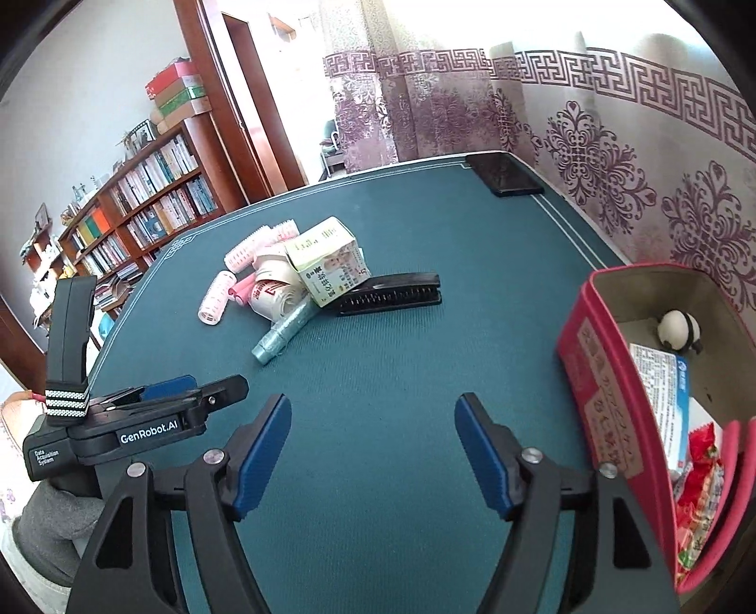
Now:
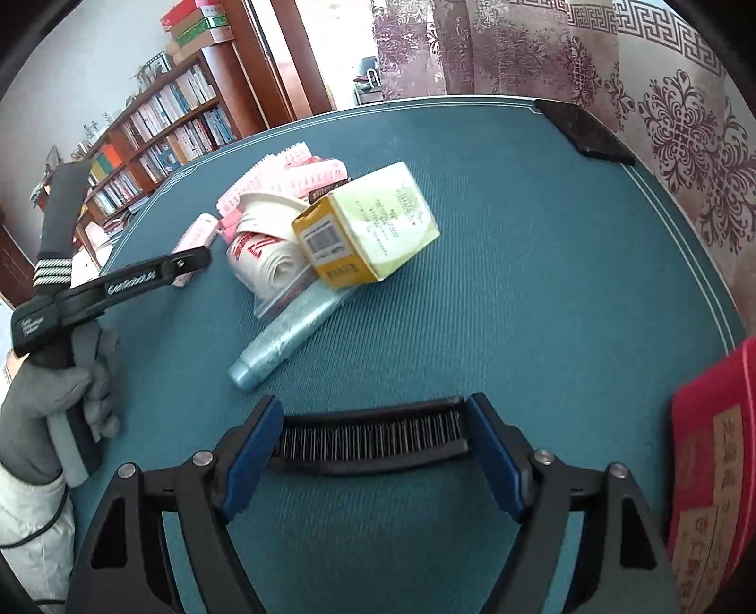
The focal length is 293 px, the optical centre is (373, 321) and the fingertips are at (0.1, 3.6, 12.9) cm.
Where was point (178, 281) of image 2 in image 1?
[208, 320]
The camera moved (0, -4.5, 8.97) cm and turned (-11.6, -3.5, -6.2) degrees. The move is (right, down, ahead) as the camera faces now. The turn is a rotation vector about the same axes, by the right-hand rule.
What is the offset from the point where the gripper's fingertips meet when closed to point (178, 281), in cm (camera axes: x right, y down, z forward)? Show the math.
In image 1: (208, 320)
Lens distortion: too large to triangulate
Depth by eye ≈ 20.4 cm
Right of the camera ≈ -16.4 cm
Down from the camera ≈ -3.4 cm
Offset = (right, down, depth) − fingertips = (-16.4, -3.4, 20.4) − (0.1, 3.6, 12.9) = (-16.5, -7.0, 7.5) cm
If I closed now, would that point be between the fingertips? no
